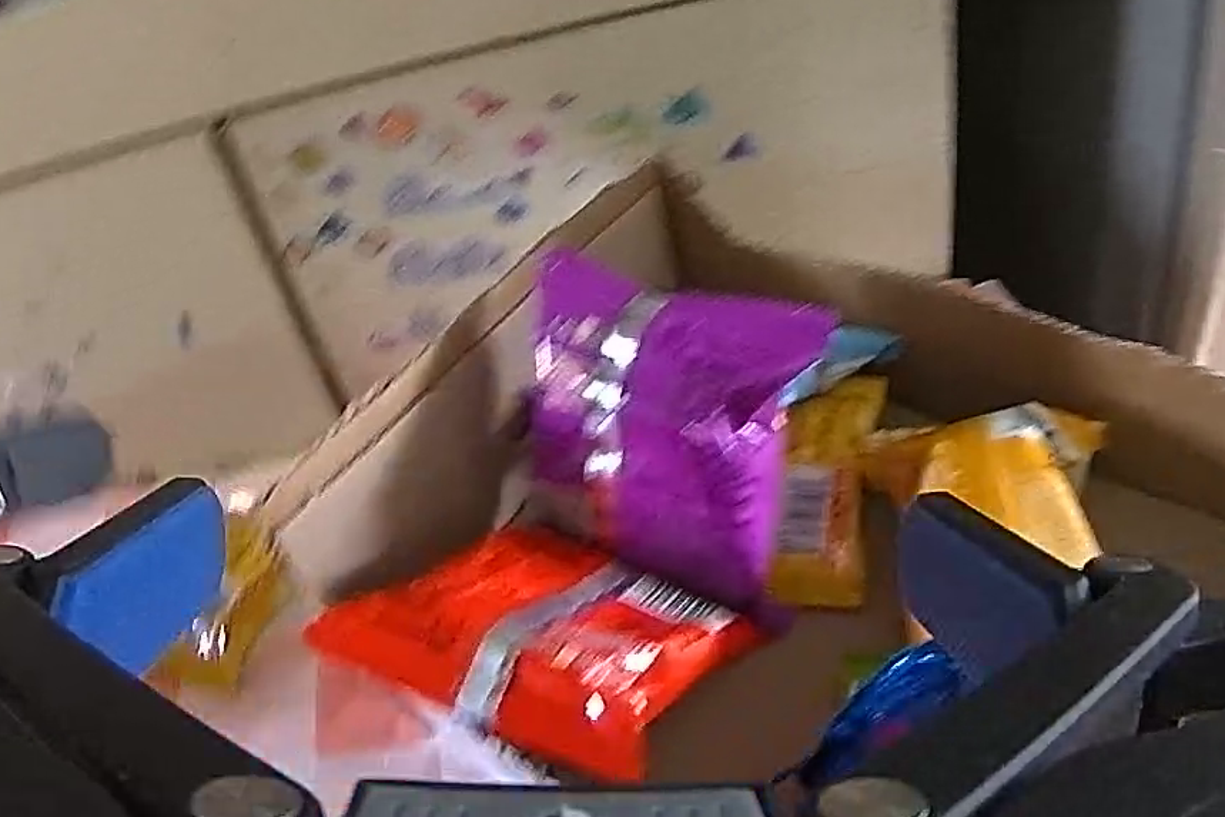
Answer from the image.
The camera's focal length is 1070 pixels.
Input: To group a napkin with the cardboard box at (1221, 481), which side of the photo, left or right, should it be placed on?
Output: right
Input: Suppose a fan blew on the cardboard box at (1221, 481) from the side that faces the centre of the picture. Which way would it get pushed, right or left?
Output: right
